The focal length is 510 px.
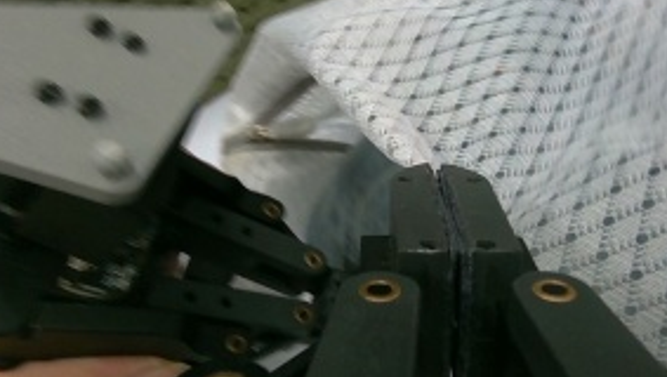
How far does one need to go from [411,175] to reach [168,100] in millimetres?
52

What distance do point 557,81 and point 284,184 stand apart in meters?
0.129

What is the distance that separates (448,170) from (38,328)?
0.332 ft

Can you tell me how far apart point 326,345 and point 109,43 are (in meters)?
0.081

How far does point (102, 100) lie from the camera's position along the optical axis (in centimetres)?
10.1

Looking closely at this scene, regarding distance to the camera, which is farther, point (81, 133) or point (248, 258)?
point (248, 258)

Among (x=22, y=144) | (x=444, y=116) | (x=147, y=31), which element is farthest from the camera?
(x=444, y=116)

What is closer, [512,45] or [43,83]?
[43,83]

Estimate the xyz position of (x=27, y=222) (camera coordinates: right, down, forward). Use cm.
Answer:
(-6.8, 0.8, 12.2)

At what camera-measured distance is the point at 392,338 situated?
0.062m

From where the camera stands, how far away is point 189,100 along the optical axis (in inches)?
4.33

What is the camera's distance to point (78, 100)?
0.326 feet

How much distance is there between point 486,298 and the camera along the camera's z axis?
0.077m

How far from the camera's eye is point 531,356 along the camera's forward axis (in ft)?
0.201

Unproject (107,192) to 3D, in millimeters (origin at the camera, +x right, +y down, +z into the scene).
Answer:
(-38, 1, 93)

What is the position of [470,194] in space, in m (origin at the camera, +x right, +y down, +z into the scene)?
(0.026, 0.001, 0.093)

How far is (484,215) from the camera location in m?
0.087

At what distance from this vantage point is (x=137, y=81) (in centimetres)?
10.7

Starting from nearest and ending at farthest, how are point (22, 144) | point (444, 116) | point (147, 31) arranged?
point (22, 144), point (147, 31), point (444, 116)

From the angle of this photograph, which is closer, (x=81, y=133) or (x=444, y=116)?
(x=81, y=133)

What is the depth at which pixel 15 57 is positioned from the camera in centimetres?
9.9

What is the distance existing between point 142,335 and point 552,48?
158 mm

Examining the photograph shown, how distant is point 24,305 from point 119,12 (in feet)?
0.234
